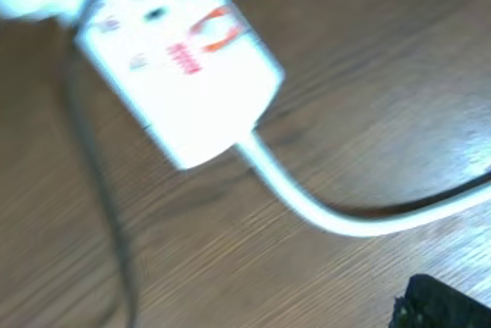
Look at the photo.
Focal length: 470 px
Counting only the direction the gripper points, the socket seen at (180,59) is ahead of the jaw tips by 15 centimeters.
